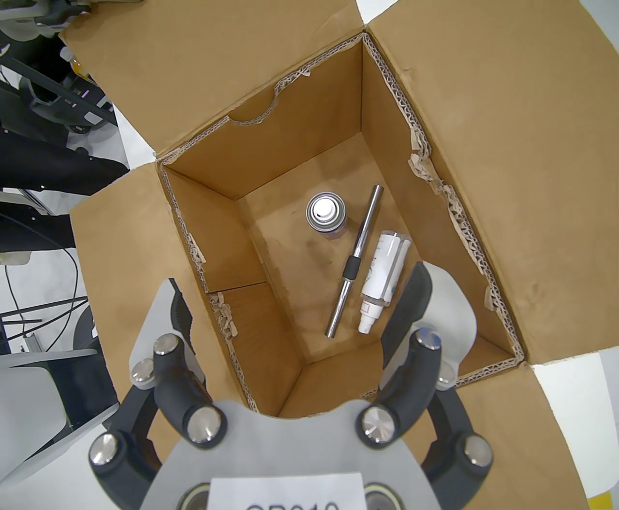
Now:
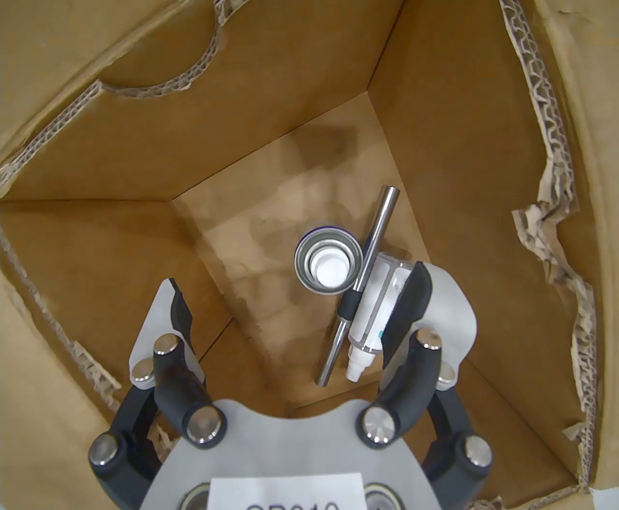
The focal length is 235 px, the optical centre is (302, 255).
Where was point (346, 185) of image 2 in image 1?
[349, 188]
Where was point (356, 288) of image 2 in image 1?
[356, 255]
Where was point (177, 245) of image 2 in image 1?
[240, 223]
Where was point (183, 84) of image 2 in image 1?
[258, 121]
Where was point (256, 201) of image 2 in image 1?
[291, 199]
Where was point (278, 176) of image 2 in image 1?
[306, 184]
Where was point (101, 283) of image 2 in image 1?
[203, 215]
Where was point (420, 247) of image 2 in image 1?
[403, 228]
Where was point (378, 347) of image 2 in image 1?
[369, 293]
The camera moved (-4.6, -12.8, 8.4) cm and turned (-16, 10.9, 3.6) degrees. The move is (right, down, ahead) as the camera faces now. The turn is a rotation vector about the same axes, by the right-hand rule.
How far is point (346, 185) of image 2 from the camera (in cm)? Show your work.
Match in image 1: (349, 188)
Lens distortion: small
With the camera's turn undone = (349, 188) rotated by (16, -10.9, -3.6) degrees = (300, 109)
Shift in y = 109 - 185 = -76 px
Pixels from centre = 109 - 255 = -146 px
Depth = (focal length · move down - pixels from centre · move ahead) / shift = (235 · (-12.8) - (-146) · 8.4) / (-76) = (-3008 - (-1226.4)) / (-76) = -1781.6 / (-76) = 23.4 cm
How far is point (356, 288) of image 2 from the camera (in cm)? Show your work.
Match in image 1: (356, 255)
Lens distortion: small
With the camera's turn undone = (356, 255) rotated by (16, -10.9, -3.6) degrees = (309, 186)
Shift in y = 186 - 288 = -102 px
Pixels from centre = 186 - 255 = -69 px
Depth = (focal length · move down - pixels from centre · move ahead) / shift = (235 · (-12.8) - (-69) · 8.4) / (-102) = (-3008 - (-579.6)) / (-102) = -2428.4 / (-102) = 23.8 cm
